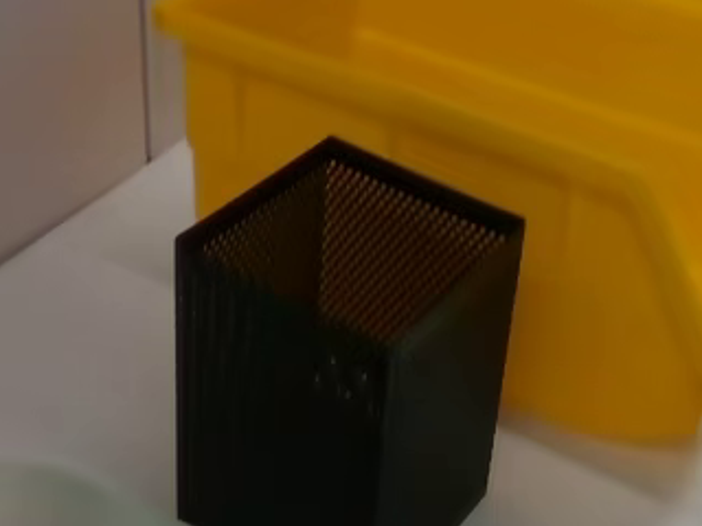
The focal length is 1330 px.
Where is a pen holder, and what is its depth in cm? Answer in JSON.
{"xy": [345, 404], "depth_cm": 34.8}
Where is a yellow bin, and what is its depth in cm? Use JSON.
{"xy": [507, 139], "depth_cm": 40.6}
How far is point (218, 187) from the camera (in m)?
0.49
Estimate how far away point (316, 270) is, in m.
0.43
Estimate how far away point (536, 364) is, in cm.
45.6
